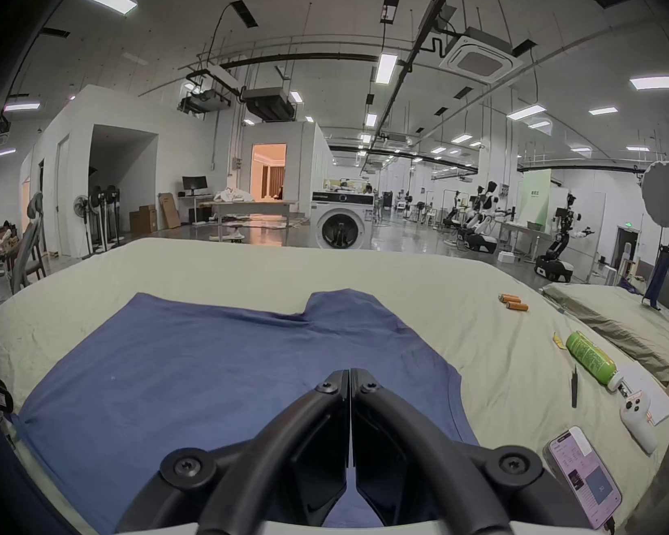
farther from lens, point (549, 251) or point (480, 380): point (549, 251)
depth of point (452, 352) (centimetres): 36.8
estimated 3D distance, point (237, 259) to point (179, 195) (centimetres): 603.3
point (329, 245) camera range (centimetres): 228.6
